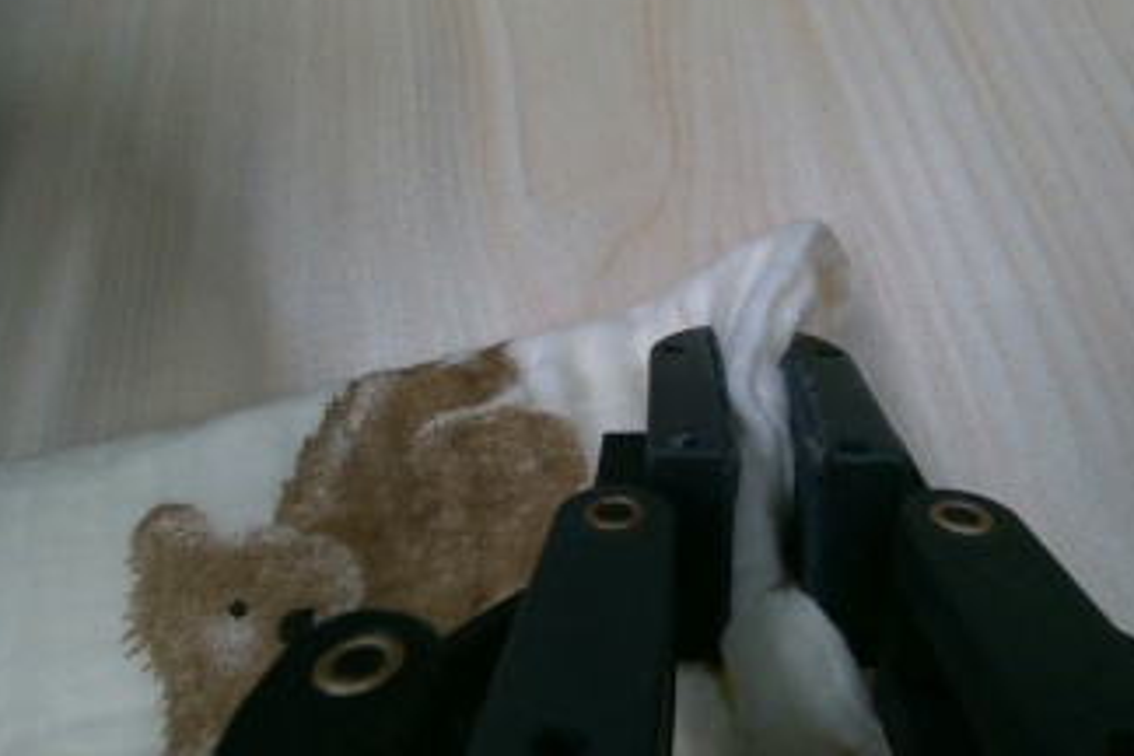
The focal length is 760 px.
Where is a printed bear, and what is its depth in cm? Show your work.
Location: (439, 467)
Opposite edges: (134, 638), (567, 425)
Size in the image = sqrt((567 - 134)^2 + (638 - 425)^2) = 483 px
Real size ≈ 5.6 cm
Distance from the camera = focal length * real size / size in the image = 760 * 5.6 / 483 = 8.8 cm
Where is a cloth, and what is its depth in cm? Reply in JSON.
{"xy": [141, 554], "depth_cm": 9.1}
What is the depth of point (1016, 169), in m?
0.13
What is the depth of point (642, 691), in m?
0.05
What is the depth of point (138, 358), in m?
0.13
